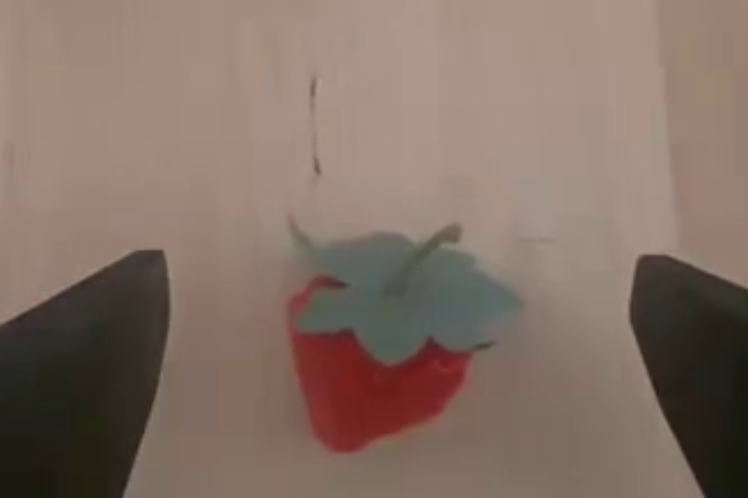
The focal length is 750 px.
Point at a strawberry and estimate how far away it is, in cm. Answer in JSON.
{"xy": [391, 313], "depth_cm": 14.3}
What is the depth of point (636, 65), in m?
0.158
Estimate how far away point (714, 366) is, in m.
0.089
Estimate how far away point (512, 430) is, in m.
0.143
